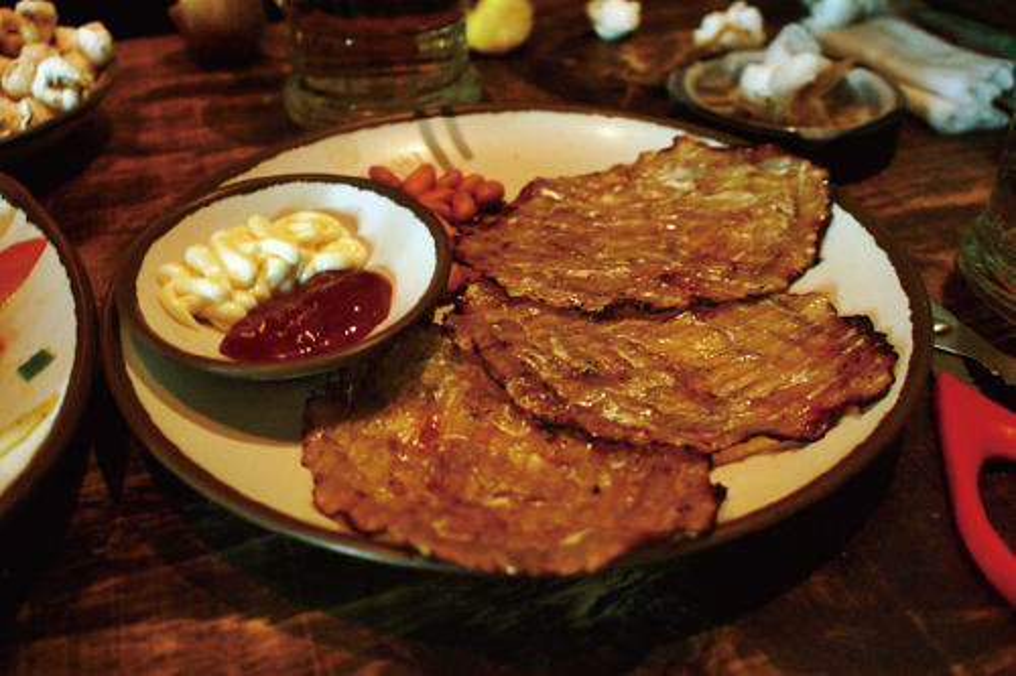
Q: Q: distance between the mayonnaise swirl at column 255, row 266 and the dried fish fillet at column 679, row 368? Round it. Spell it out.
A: fourteen centimetres
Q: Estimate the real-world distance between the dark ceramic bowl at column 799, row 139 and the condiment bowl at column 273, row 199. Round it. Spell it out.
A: twenty-three centimetres
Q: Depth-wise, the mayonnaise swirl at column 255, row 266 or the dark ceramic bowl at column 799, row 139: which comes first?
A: the mayonnaise swirl
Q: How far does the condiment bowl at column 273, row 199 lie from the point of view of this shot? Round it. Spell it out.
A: thirty-two centimetres
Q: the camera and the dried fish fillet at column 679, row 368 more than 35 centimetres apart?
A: no
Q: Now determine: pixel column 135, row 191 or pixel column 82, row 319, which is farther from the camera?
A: pixel column 135, row 191
